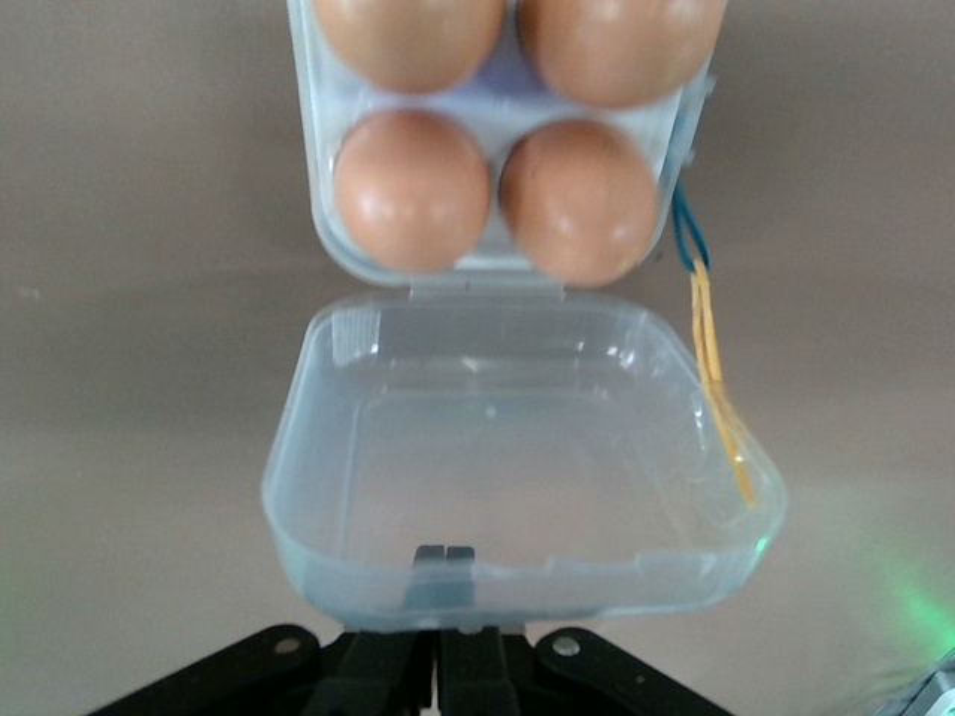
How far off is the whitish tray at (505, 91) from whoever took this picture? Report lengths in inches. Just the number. 5.5
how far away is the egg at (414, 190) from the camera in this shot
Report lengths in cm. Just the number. 13.2
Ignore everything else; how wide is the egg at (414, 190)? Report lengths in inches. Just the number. 1.5
